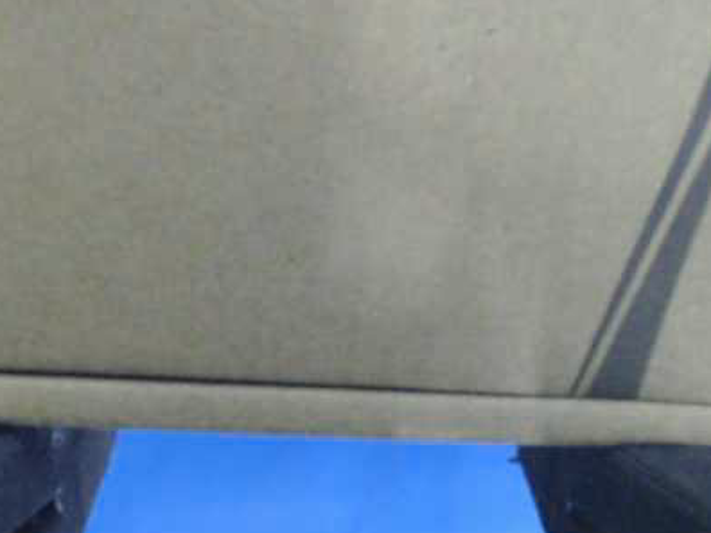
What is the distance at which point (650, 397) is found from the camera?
0.370 ft

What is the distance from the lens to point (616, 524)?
121 mm

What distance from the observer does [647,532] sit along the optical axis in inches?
4.38

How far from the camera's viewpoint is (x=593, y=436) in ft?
0.379

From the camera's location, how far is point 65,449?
0.138 m

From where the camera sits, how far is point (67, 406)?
11.4cm

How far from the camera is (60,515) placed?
13.8 centimetres

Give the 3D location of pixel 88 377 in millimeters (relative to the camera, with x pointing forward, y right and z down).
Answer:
(113, -26, 11)

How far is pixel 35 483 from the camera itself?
128 millimetres

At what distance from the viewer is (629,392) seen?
11.3 cm

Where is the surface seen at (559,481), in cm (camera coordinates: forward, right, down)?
(14.2, 2.6, 2.7)

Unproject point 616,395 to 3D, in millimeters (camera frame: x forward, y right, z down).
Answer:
(113, 26, 13)
